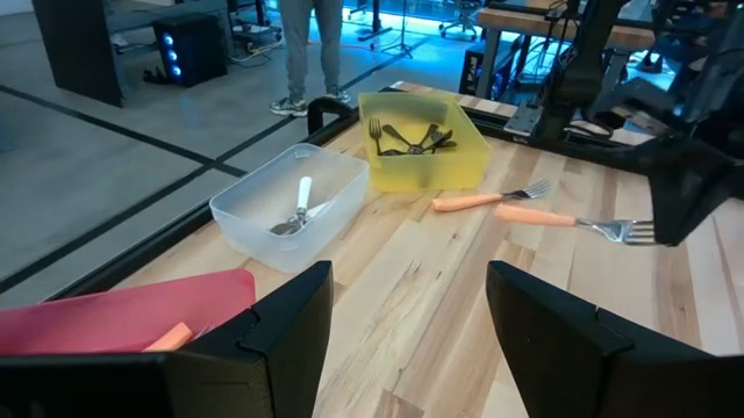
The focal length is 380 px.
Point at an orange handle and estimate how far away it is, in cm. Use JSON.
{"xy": [526, 215], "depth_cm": 54.2}
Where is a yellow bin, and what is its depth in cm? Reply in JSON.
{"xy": [450, 168], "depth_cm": 56.5}
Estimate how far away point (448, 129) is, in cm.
73.0
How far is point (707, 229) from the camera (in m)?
0.532
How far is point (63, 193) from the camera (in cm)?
191.8
